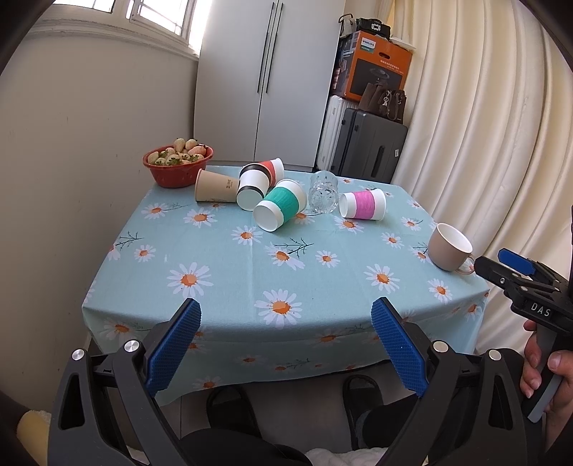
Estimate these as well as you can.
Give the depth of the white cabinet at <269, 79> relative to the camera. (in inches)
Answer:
51.7 inches
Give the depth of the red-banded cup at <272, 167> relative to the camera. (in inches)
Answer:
19.8 inches
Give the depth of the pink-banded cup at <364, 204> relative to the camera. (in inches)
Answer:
17.8 inches
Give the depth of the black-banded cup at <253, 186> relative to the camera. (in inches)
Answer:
16.5 inches
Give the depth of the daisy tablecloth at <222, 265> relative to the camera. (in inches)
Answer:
12.6 inches
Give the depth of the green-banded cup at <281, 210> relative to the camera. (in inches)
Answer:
15.0 inches
